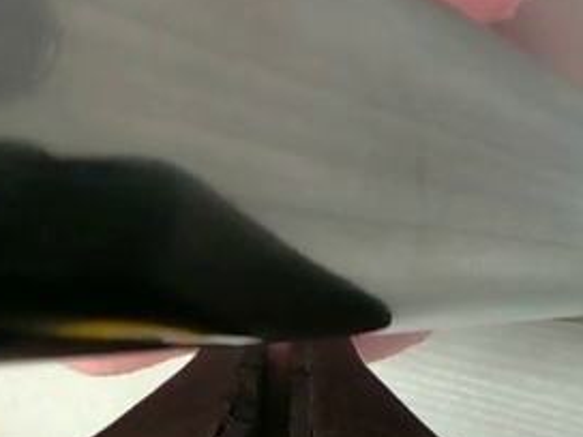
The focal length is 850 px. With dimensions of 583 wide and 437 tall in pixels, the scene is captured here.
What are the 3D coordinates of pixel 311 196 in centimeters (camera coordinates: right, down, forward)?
(0.1, -0.2, 6.1)

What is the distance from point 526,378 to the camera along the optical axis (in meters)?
0.253

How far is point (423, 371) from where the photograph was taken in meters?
0.273

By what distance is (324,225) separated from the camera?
6.3 centimetres

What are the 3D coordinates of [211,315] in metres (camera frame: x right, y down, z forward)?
(-0.006, 0.007, 0.061)

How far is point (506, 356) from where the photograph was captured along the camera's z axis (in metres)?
0.256

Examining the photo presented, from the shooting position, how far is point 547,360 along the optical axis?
24.9 cm

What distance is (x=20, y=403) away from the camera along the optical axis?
0.391 metres

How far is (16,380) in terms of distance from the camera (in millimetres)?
394

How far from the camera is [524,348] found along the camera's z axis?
0.832 feet

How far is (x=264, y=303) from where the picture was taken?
0.064 meters
